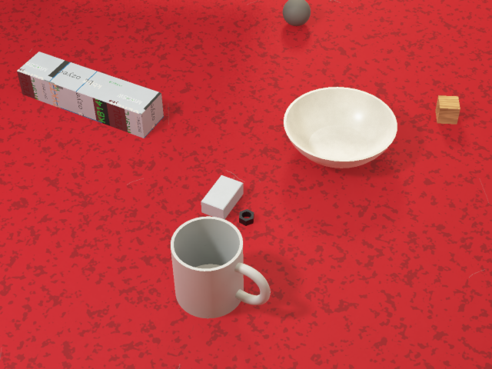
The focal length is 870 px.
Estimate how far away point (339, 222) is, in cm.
96.8
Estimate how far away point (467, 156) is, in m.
1.043
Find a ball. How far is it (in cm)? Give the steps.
Position in the image: (296, 12)
Edges: (283, 13), (310, 13)
Apparent size = 310 − 283 = 27 px
Physical size ≈ 3.8 cm
Distance = focal length × physical size / apparent size = 870 × 3.8 / 27 = 122.4 cm
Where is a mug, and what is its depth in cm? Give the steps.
Position in the image: (215, 283)
Edges: (201, 217), (228, 312)
Apparent size = √((228 − 201)² + (312 − 217)²) = 99 px
Physical size ≈ 10.0 cm
Distance = focal length × physical size / apparent size = 870 × 10.0 / 99 = 87.9 cm
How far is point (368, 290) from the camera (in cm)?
90.0
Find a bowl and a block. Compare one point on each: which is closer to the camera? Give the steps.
Bowl: at (340, 126), depth ≈ 107.7 cm
Block: at (222, 197), depth ≈ 97.0 cm
Comparison: 97.0 < 107.7
Closer: block
